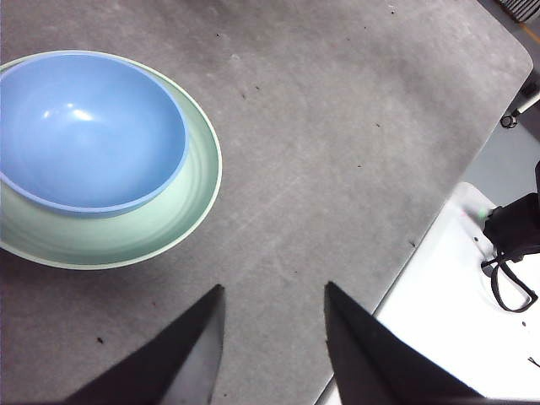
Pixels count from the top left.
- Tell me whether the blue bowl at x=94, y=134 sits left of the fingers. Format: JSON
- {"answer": true}
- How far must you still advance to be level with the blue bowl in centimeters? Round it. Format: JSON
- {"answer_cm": 22}
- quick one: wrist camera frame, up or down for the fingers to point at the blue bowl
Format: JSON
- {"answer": "up"}
